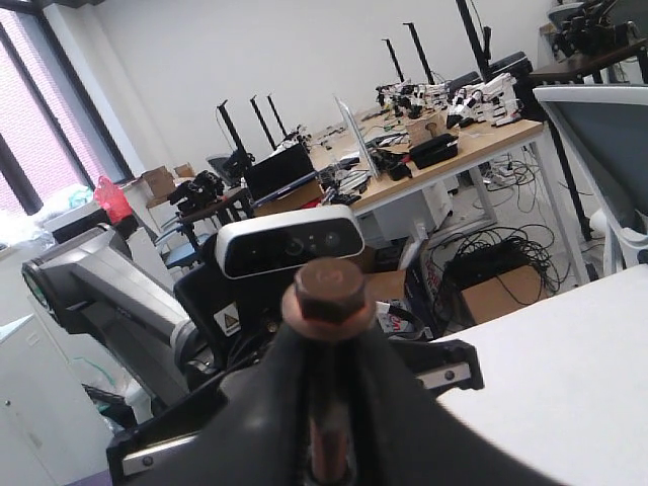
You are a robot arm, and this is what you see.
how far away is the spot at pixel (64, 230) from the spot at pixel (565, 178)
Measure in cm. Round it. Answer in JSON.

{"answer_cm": 292}

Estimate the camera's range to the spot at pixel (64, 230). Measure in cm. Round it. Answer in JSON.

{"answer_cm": 318}

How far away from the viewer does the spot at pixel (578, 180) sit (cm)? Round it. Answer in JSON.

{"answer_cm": 240}

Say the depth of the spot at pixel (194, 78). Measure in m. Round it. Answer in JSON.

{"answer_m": 4.67}

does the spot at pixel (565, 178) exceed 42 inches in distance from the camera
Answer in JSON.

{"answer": true}

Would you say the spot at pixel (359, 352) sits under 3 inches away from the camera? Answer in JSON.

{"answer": false}

